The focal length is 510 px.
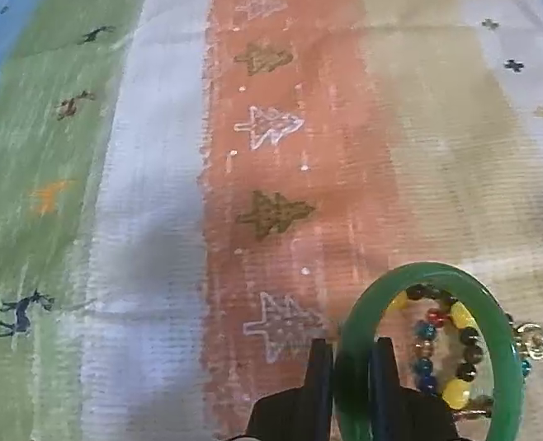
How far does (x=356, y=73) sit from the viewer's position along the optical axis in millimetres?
347

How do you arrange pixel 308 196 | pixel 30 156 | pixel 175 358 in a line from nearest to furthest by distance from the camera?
1. pixel 175 358
2. pixel 308 196
3. pixel 30 156

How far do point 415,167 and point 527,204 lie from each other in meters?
0.072

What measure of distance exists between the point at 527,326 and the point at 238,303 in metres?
0.151

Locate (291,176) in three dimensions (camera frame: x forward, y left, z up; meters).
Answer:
(0.299, -0.012, 0.026)

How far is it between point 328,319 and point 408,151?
0.122 meters

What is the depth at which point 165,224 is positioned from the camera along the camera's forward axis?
0.930 feet

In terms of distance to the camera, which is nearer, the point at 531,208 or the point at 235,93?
the point at 531,208

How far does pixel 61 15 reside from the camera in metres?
0.420

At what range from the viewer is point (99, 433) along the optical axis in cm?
21.7

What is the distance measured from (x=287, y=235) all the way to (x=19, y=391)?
0.554ft

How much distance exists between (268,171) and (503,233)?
0.142 meters

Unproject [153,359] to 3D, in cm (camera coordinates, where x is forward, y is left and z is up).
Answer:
(23.9, 5.9, -6.7)

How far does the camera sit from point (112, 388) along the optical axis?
230mm

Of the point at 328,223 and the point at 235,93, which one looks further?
the point at 235,93

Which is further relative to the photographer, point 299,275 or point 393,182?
point 393,182

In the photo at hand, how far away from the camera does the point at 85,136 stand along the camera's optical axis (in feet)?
1.070

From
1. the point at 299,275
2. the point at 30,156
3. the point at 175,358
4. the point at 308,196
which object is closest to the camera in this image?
the point at 175,358

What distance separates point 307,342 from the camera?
0.797ft

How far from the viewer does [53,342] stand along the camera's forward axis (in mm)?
244

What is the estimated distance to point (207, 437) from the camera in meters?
0.216

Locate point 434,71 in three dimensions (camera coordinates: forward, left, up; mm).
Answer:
(346, -116, 110)

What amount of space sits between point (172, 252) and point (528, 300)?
0.194 m
